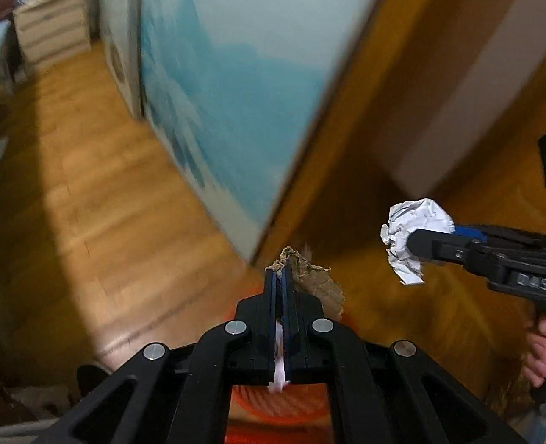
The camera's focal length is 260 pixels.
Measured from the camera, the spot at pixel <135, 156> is 78.4 centimeters away.
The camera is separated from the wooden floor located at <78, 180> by 68.3 centimeters.
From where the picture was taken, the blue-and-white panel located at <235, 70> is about 35.9 centimeters away.
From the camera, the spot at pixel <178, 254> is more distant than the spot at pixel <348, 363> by 60.4 centimeters.
